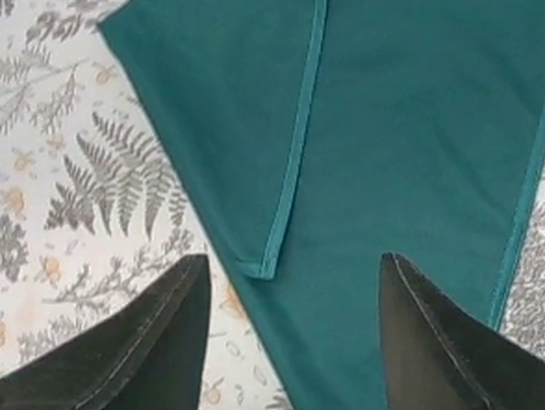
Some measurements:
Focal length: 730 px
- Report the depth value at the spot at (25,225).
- 535 mm
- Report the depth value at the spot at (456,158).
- 451 mm
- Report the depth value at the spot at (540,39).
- 442 mm
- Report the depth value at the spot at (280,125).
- 484 mm
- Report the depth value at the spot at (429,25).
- 462 mm
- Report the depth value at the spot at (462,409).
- 76 mm
